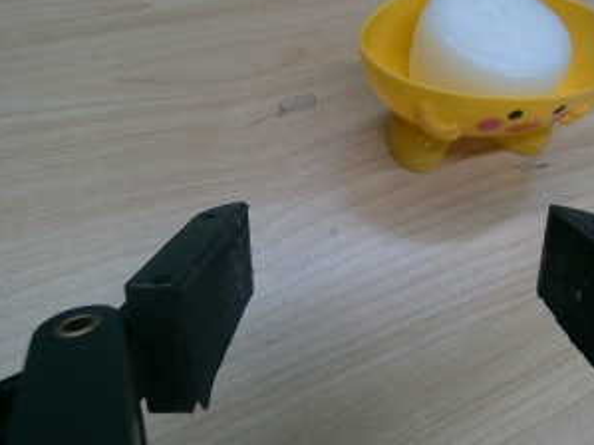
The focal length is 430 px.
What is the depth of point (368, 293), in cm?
17.4
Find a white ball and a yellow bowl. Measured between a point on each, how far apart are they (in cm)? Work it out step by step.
White ball: pixel (491, 46), depth: about 16.6 cm
Yellow bowl: pixel (440, 114), depth: about 17.0 cm
Offset across the image: about 3.2 cm
Depth offset = 17.0 - 16.6 = 0.4 cm
Total distance = sqrt(offset across the image^2 + depth offset^2) = sqrt(3.2^2 + 0.4^2) = 3.2 cm
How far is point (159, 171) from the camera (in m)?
0.190
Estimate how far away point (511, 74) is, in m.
0.164
